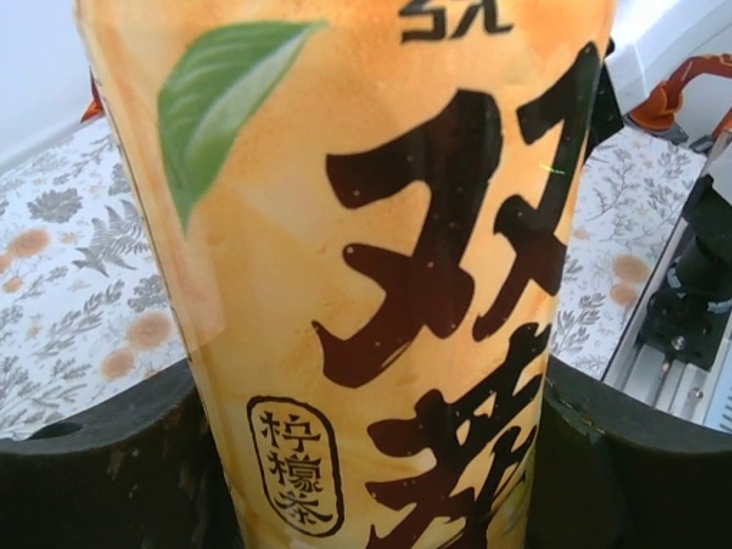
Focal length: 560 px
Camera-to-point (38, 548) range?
Estimated at 50 millimeters.
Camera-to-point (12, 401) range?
Estimated at 503 millimeters.
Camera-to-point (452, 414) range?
Estimated at 66 millimeters.
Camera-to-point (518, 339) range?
Estimated at 66 millimeters.
